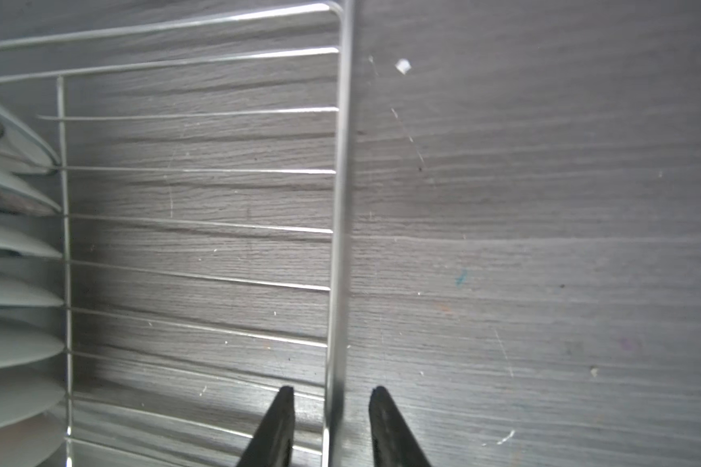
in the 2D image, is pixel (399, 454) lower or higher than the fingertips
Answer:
Lower.
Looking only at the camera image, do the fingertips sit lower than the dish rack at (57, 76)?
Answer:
Yes.
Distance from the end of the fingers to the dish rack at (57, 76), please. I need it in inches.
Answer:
12.0 in.
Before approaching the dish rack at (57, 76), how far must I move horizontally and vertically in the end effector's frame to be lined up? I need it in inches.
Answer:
Left: 8.6 in / up: 4.0 in.
